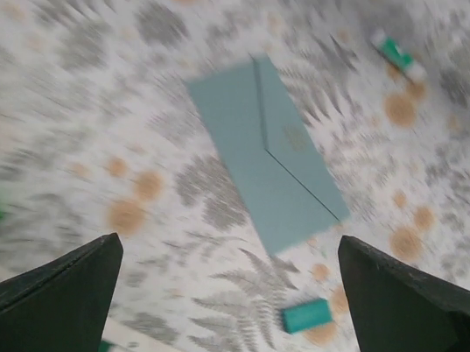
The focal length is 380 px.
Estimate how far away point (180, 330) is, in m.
0.380
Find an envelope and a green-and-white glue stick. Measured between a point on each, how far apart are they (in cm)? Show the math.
Envelope: pixel (270, 156), depth ≈ 43.4 cm
Green-and-white glue stick: pixel (386, 45), depth ≈ 49.7 cm
Offset across the image ≈ 22.4 cm
Depth offset = 49.7 − 43.4 = 6.3 cm
Total distance = √(offset across the image² + depth offset²) = √(22.4² + 6.3²) = 23.3 cm
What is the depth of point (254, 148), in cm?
43.3
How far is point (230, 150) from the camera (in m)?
0.428
